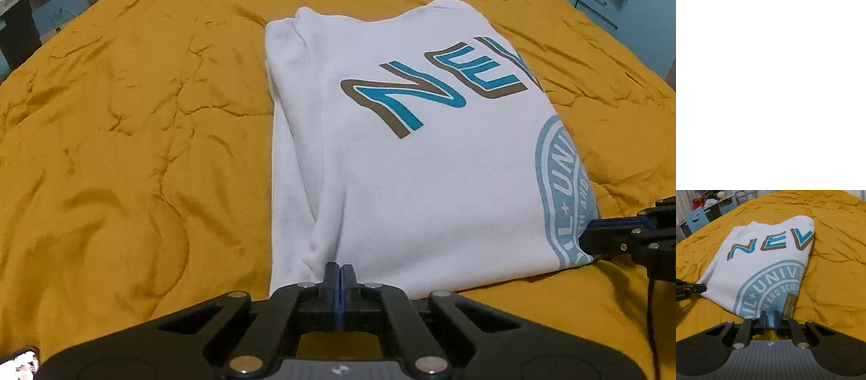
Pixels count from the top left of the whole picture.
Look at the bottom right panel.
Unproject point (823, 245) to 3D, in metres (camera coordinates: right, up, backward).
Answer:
(0.129, 0.100, -0.238)

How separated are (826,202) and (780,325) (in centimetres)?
117.6

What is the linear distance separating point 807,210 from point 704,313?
682mm

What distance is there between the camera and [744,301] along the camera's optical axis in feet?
0.52

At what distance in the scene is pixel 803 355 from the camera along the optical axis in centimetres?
4.8

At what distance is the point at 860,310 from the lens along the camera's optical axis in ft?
0.39

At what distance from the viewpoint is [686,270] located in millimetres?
273

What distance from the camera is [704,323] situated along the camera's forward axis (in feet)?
0.52

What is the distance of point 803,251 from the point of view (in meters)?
0.19

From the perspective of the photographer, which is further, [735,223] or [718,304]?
[735,223]

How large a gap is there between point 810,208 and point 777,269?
60.2 centimetres

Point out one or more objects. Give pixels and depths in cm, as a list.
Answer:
- blue smiley-face chair (696,220): 138.8 cm
- bedspread (845,277): 16.3 cm

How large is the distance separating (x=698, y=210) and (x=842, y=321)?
2.29m

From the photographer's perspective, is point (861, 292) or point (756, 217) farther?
point (756, 217)

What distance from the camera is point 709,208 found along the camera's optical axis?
167.7cm

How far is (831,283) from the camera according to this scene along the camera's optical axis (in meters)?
0.16

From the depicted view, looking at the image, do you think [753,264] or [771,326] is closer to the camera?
[771,326]

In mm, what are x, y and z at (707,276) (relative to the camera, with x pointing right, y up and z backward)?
(-140, 20, -214)
